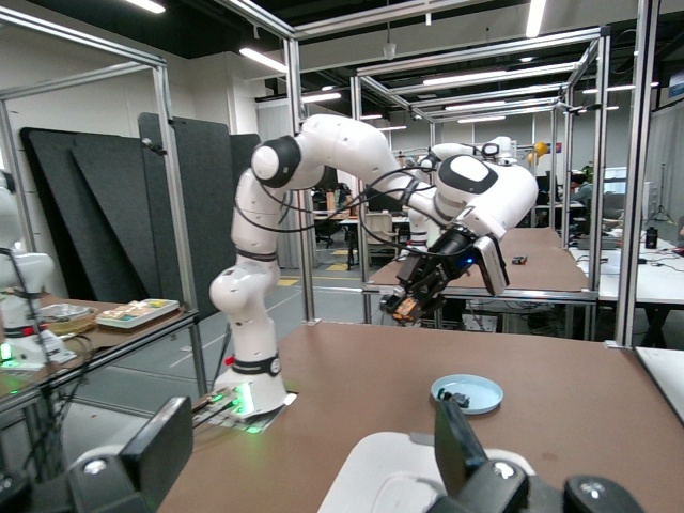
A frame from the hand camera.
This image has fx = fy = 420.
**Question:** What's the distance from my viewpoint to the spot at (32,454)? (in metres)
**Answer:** 1.34

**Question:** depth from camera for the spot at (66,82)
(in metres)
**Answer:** 2.06

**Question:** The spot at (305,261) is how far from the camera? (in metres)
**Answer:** 1.71

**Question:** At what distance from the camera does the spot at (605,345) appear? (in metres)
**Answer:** 1.36

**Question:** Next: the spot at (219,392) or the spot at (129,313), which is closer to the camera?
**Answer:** spot at (219,392)

